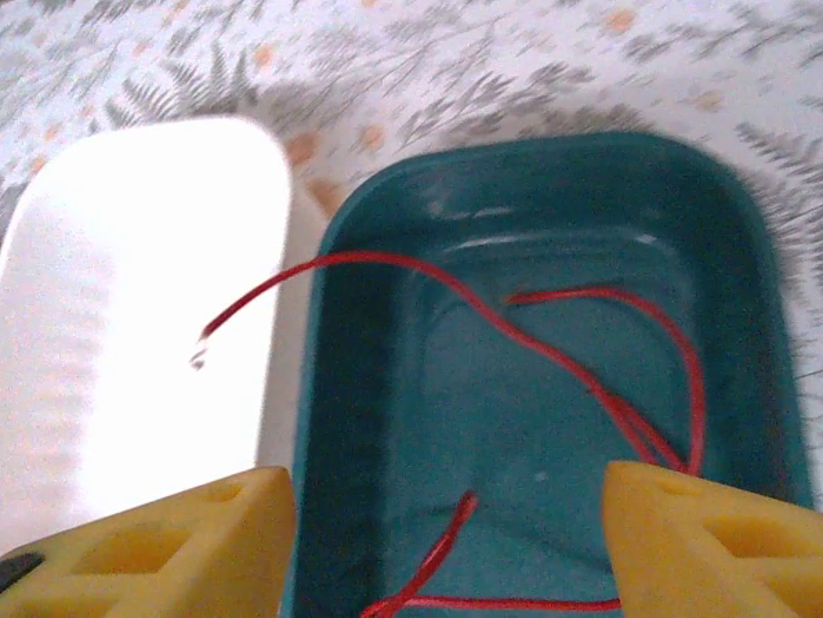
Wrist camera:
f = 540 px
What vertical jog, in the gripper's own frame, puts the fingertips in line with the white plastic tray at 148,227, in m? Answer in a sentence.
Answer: The TCP, moving up or down in gripper coordinates to center on the white plastic tray at 148,227, needs to go 0.033 metres down.
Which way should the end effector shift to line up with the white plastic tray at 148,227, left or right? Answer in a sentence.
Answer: The white plastic tray at 148,227 is positioned to the gripper's left.
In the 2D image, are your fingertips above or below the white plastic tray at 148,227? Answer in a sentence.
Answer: In the 2D image, the fingertips are below the white plastic tray at 148,227.
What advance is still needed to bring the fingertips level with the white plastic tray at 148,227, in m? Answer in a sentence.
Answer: The approach depth from the fingertips to the white plastic tray at 148,227 is about 0.240 metres.
